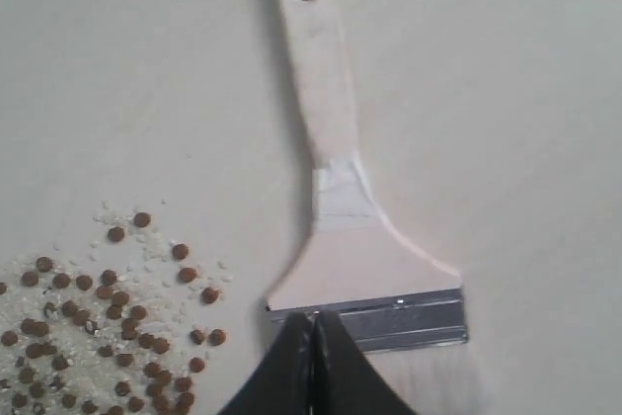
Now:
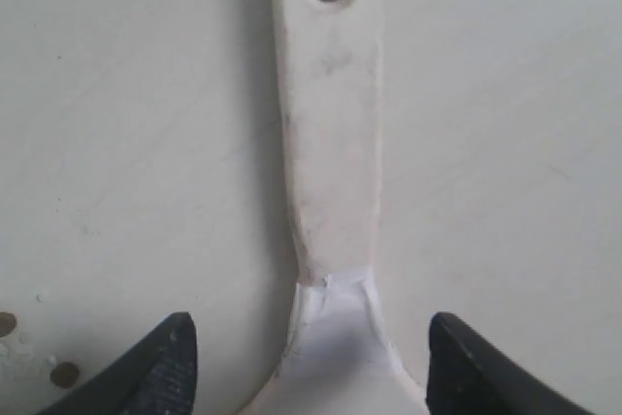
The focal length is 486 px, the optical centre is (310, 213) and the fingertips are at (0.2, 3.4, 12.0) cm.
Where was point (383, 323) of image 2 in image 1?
[370, 189]
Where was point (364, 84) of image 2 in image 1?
[333, 41]
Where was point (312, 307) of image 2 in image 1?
[323, 182]
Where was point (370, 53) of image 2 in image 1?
[334, 23]
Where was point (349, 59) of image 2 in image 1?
[322, 28]
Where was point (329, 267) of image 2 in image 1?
[330, 154]
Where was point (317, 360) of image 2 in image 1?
[332, 217]
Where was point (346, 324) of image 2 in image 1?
[346, 191]
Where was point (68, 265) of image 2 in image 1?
[179, 177]
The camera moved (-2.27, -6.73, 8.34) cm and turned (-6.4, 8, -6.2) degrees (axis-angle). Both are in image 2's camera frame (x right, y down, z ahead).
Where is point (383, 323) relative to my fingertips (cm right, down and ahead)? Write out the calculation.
In image 1: (370, 189)
Lens distortion: small
Corrected for the turn = (370, 189) rotated by (6.4, -8, 6.2) degrees = (307, 137)
Shift in y = 137 - 323 = -186 px
Pixels from centre = 137 - 213 = -76 px
Depth = (focal length · move down - pixels from centre · move ahead) / shift = (486 · (-6.73) - (-76) · 8.34) / (-186) = (-3270.78 - (-633.84)) / (-186) = -2636.94 / (-186) = 14.2 cm
Right of the camera = (x - centre x) · depth / focal length = (383 - 310) · 14.2 / 486 = 2.1 cm
Down from the camera = (y - centre y) · depth / focal length = (323 - 213) · 14.2 / 486 = 3.2 cm
Offset = (right, down, depth) - fingertips = (2.1, 3.2, 14.2) - (0.2, 3.4, 12.0) = (1.9, -0.2, 2.2) cm
Would the fingertips close on that exact spot? no
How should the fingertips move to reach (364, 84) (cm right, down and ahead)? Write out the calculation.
In image 1: (333, 41)
Lens distortion: small
Corrected for the turn = (333, 41) rotated by (6.4, -8, 6.2) degrees = (287, -23)
Shift in y = -23 - 84 = -107 px
Pixels from centre = -23 - 213 = -236 px
Depth = (focal length · move down - pixels from centre · move ahead) / shift = (486 · (-6.73) - (-236) · 8.34) / (-107) = (-3270.78 - (-1968.24)) / (-107) = -1302.54 / (-107) = 12.2 cm
Right of the camera = (x - centre x) · depth / focal length = (364 - 310) · 12.2 / 486 = 1.4 cm
Down from the camera = (y - centre y) · depth / focal length = (84 - 213) · 12.2 / 486 = -3.2 cm
Offset = (right, down, depth) - fingertips = (1.4, -3.2, 12.2) - (0.2, 3.4, 12.0) = (1.2, -6.6, 0.2) cm
Would the fingertips close on that exact spot? no
